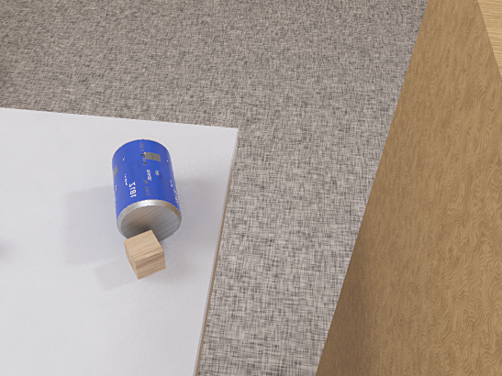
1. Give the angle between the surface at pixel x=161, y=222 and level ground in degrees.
~90°
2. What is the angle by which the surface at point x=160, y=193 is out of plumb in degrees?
~64°
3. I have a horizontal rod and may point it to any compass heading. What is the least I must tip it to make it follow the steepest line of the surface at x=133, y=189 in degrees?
~20°
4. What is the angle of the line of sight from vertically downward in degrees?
~44°
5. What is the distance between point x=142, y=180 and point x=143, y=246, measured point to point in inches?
~3 inches
